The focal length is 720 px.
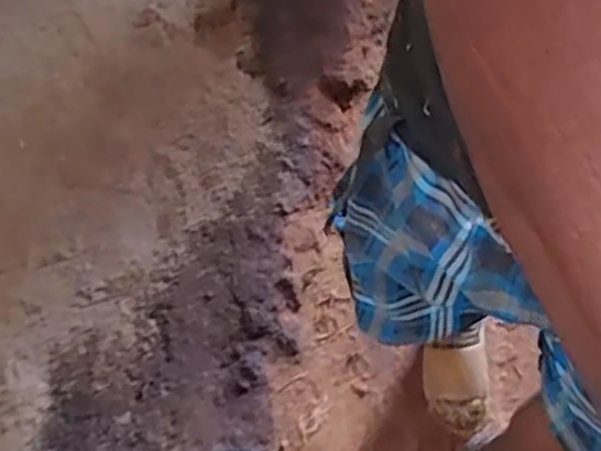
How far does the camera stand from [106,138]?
1.455 meters

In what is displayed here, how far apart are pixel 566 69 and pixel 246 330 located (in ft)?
3.672

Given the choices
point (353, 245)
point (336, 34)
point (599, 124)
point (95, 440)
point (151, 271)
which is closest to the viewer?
point (599, 124)

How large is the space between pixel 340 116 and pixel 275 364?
1.629 ft

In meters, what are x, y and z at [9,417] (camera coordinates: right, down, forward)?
(-0.436, 0.284, 1.218)

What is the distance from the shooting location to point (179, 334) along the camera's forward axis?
1260 mm

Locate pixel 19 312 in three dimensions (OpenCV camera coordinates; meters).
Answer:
(-0.454, 0.135, 1.289)

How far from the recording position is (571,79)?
0.149 metres

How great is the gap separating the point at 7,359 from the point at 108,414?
0.636 ft

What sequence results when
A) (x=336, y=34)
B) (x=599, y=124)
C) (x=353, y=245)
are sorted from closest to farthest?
(x=599, y=124), (x=353, y=245), (x=336, y=34)

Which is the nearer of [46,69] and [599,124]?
[599,124]

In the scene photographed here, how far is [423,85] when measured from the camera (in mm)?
456

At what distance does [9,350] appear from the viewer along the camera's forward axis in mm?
1266

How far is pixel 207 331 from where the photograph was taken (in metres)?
1.255

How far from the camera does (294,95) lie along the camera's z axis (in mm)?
1407

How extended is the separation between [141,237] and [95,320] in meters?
0.161

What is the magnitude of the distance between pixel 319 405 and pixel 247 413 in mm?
121

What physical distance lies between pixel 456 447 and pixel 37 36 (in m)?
1.158

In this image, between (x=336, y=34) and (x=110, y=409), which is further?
(x=336, y=34)

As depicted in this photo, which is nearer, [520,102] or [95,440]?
[520,102]

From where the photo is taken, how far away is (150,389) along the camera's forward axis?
122.2 centimetres

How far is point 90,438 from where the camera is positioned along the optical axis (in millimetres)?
1199

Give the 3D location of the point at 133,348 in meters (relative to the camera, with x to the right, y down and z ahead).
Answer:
(-0.264, 0.193, 1.263)
